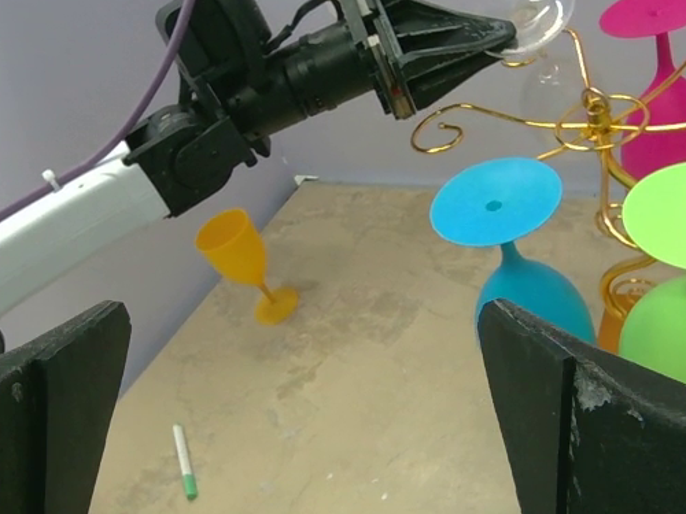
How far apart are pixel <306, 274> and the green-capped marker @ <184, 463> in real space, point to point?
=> about 13.2 inches
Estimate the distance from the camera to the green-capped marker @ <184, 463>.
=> about 29.5 inches
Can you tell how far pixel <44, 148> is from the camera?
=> about 31.8 inches
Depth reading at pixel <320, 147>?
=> about 42.6 inches
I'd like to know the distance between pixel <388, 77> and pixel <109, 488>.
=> about 26.2 inches
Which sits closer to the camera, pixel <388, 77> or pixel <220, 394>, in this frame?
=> pixel <388, 77>
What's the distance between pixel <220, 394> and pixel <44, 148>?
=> about 16.6 inches
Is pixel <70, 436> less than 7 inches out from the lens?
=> yep
